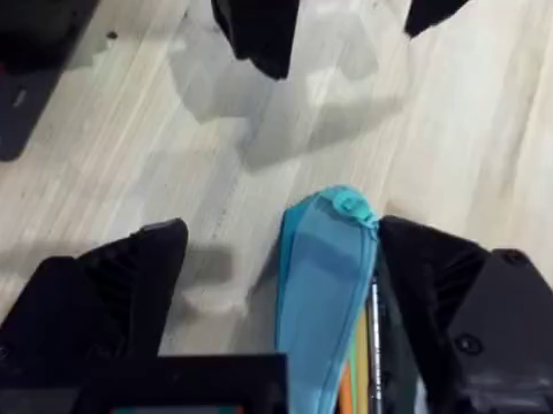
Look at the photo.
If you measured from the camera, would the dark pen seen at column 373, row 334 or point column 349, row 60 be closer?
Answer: dark pen seen at column 373, row 334
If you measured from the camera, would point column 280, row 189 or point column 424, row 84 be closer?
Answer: point column 280, row 189
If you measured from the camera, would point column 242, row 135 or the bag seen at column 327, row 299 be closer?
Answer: bag seen at column 327, row 299
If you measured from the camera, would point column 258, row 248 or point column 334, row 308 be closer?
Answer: point column 334, row 308
